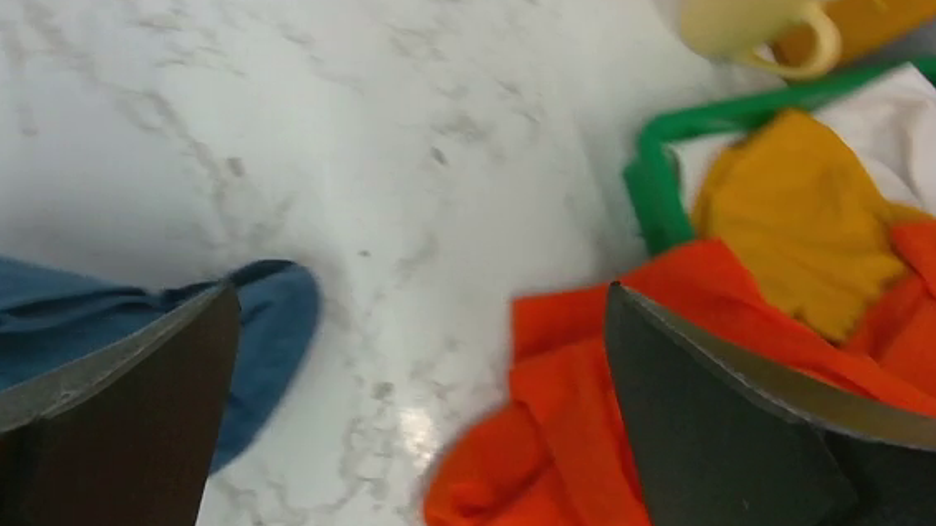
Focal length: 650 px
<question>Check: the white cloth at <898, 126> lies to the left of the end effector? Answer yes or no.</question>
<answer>no</answer>
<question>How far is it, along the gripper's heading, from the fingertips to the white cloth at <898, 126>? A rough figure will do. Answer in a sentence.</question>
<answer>The forward distance from the fingertips along the gripper's axis to the white cloth at <898, 126> is 24 cm.</answer>
